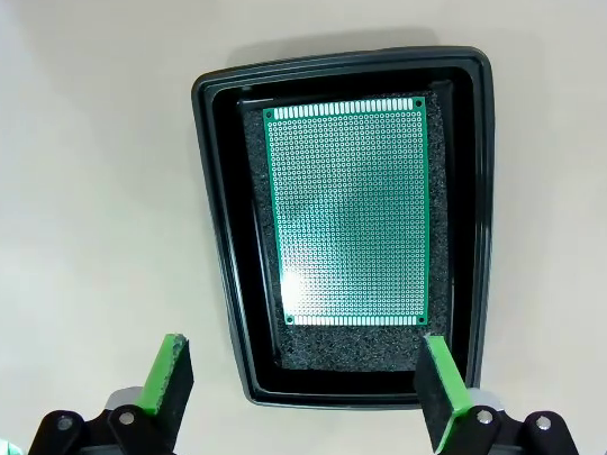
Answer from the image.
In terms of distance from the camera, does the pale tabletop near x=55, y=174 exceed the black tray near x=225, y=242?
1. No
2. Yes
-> 2. Yes
